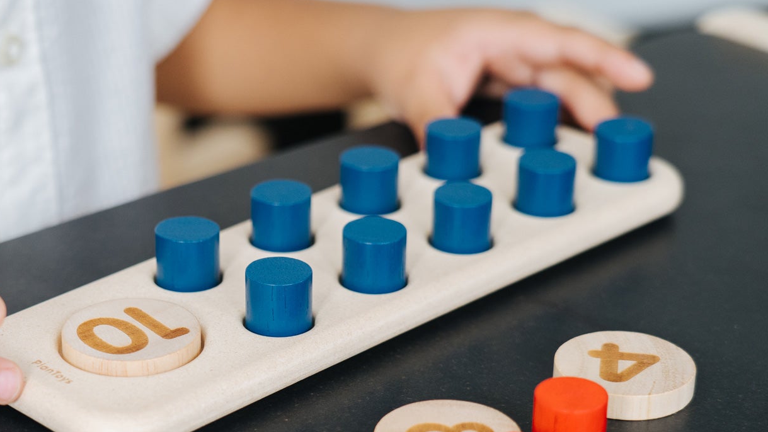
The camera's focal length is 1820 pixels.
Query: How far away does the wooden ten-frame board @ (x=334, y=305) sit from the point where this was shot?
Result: It's 607 millimeters away.
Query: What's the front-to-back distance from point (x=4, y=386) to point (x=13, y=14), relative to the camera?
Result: Roughly 264 millimeters farther from the camera.
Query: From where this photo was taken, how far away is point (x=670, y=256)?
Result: That's 673 millimeters.
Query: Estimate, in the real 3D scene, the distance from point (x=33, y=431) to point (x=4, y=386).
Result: roughly 18 millimeters
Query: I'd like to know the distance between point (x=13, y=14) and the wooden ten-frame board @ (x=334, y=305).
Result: Around 278 millimeters, point to point.
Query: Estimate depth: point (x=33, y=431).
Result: 558 millimeters or so.
